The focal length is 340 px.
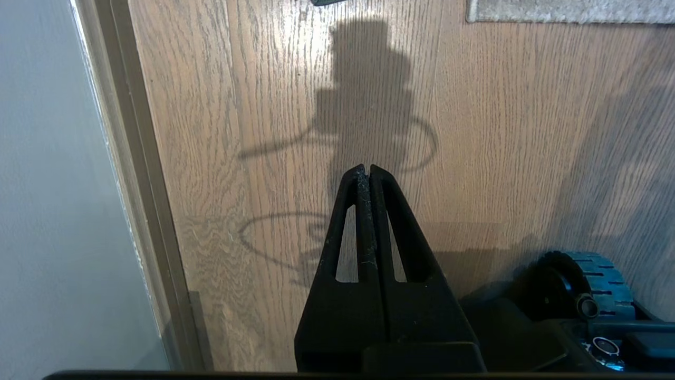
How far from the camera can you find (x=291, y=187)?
1.632ft

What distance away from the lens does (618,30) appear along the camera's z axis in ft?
1.328

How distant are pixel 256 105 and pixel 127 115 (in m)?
0.150

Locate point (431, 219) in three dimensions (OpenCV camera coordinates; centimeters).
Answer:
(14.0, 3.4, 51.6)

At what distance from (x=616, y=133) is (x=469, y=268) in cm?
27.3

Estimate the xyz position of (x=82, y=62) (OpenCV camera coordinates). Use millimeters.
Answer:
(-261, -138, 351)

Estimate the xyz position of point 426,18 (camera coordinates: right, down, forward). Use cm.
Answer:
(10.5, -21.0, 40.3)

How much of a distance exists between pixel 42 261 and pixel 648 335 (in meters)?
0.595

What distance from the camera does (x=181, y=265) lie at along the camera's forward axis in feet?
1.806

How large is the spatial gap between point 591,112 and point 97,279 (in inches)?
25.11

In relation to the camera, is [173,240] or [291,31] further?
[173,240]

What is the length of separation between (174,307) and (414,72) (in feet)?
1.613

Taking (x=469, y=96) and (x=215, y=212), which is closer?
(x=469, y=96)

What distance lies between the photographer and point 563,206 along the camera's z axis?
50.4cm

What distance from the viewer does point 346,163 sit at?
1.579 feet

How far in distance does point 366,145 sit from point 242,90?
0.176 m

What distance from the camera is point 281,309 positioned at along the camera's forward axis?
1.940ft

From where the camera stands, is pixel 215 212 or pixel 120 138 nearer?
pixel 120 138

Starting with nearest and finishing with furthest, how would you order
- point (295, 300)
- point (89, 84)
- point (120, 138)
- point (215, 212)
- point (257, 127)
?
point (89, 84), point (120, 138), point (257, 127), point (215, 212), point (295, 300)

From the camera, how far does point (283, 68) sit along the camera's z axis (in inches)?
16.90

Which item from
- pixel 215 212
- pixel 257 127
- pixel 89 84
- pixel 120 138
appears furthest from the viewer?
pixel 215 212

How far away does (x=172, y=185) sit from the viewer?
0.495 metres

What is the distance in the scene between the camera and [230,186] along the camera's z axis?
0.497 m
